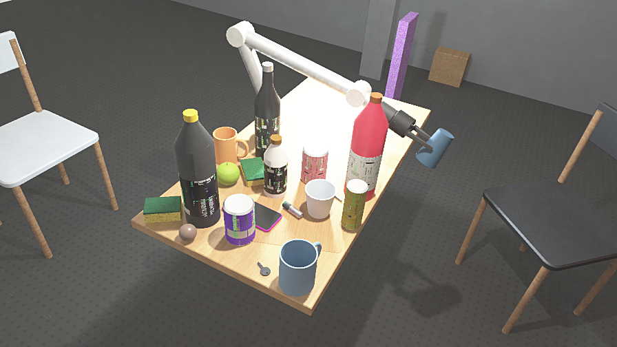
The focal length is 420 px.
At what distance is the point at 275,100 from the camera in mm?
1189

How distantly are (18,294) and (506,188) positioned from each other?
213.2 cm

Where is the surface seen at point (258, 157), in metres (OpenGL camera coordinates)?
(-0.150, 0.049, -1.268)

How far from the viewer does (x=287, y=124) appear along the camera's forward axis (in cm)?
147.0

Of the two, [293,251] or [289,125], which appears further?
[289,125]

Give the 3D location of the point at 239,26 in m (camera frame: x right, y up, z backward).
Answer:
(-0.198, 0.420, -1.208)

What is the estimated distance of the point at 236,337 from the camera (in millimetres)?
1707

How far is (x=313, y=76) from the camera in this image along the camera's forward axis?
121.7 centimetres

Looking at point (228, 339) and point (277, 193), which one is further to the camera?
point (228, 339)

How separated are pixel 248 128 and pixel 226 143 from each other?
0.763 ft

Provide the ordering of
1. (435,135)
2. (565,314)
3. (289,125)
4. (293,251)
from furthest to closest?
(565,314), (289,125), (435,135), (293,251)

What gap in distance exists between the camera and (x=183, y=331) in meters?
1.711

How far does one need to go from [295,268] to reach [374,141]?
38.1 centimetres

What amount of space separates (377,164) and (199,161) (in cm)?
45.7

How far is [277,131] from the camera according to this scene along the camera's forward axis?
124.9 cm

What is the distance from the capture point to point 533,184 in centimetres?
185.9

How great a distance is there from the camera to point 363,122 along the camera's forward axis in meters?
1.038

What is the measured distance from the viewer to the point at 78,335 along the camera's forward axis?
166.9 centimetres

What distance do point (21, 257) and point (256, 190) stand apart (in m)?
1.433

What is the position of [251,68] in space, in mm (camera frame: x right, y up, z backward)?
(-170, 314, -1264)

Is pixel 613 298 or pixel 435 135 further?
pixel 613 298

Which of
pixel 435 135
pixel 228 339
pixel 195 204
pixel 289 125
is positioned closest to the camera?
pixel 195 204

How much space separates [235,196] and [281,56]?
0.453 metres
